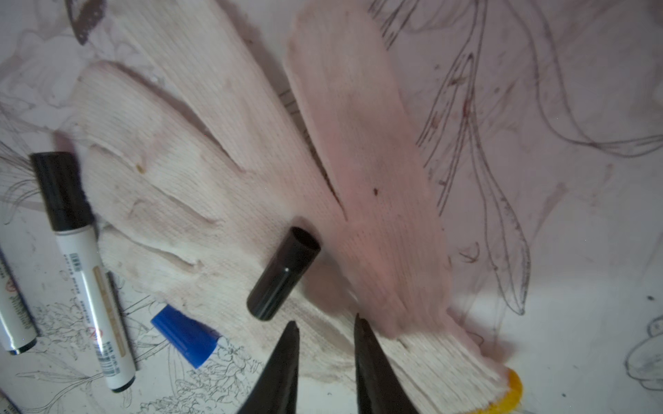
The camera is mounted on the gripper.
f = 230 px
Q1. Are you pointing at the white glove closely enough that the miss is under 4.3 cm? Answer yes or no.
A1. No

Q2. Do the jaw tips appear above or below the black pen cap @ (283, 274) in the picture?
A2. Below

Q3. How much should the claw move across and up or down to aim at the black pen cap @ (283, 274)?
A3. 1.6 cm to the left, 2.7 cm up

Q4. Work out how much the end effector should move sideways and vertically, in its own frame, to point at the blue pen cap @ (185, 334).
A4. 7.4 cm to the left, 2.4 cm down

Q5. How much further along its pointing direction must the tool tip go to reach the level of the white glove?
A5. 2.6 cm

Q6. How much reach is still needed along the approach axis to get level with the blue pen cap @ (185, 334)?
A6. 1.7 cm

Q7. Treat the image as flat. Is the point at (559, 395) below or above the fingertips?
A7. Below

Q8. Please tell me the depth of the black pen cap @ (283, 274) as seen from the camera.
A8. 8.6 cm

